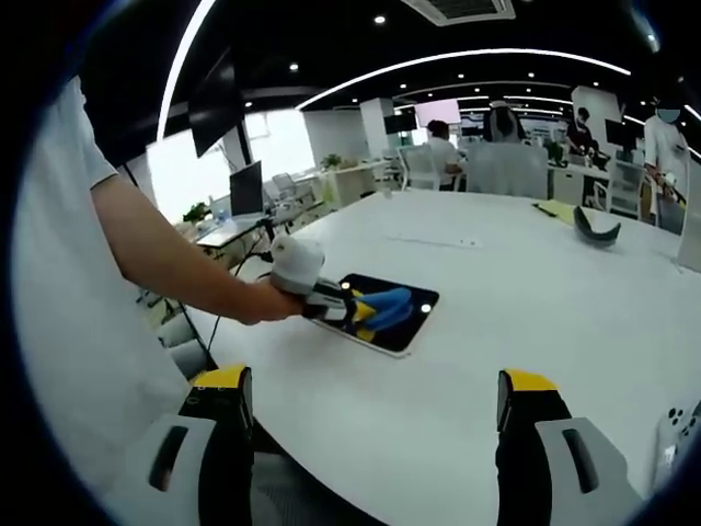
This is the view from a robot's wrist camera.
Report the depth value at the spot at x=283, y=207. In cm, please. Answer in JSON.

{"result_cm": 374.8}

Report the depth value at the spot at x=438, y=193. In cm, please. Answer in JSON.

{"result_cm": 110.5}

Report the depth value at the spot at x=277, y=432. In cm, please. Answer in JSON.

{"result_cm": 22.9}

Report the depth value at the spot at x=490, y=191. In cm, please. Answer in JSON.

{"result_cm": 102.3}

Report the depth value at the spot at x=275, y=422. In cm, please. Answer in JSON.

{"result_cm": 24.3}

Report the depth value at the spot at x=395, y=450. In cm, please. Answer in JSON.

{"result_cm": 19.4}

